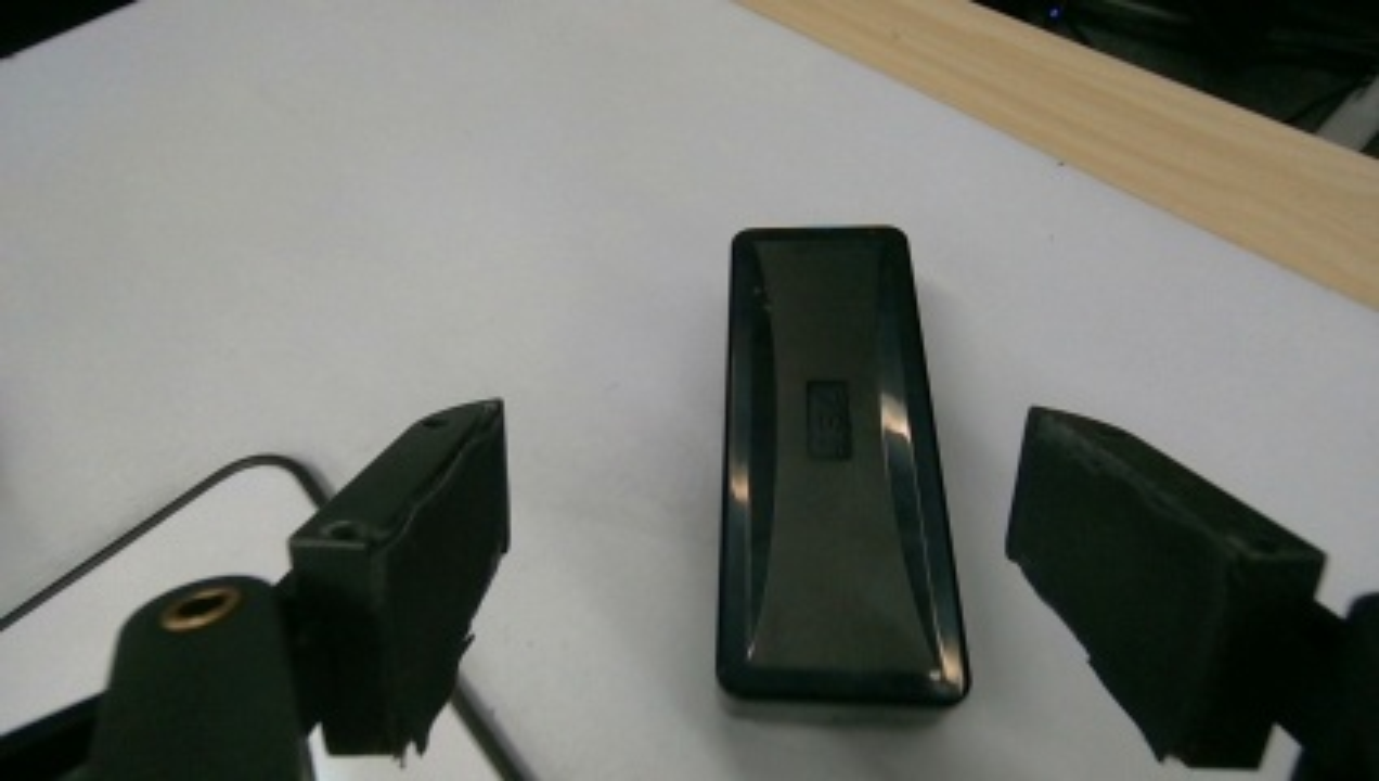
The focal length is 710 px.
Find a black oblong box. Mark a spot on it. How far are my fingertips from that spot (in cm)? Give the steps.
Where the fingertips would meet: pixel (744, 431), depth ≈ 11.2 cm
Black oblong box: pixel (840, 610), depth ≈ 14.3 cm
Ahead = object depth - fingertip depth = 14.3 - 11.2 = 3.1 cm
Right of the fingertips ≈ 2.2 cm
Down from the fingertips ≈ 3.8 cm
Straight-line distance = √(ahead² + right² + down²) = √(3.1² + 2.2² + 3.8²) = 5.4 cm
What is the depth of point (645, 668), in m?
0.166
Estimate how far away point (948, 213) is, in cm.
23.5
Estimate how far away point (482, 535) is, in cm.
8.8
